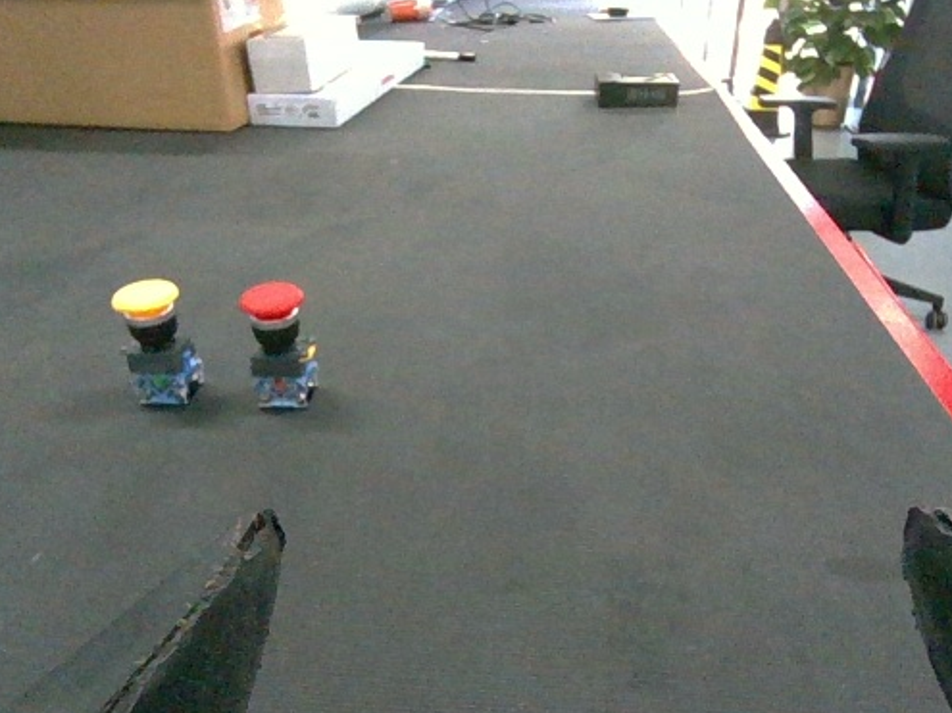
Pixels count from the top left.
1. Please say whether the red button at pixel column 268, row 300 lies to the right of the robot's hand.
no
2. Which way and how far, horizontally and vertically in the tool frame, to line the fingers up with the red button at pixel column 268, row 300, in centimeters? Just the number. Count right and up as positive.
[-17.0, -13.1]
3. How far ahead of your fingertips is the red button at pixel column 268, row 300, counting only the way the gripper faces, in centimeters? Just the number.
35.4
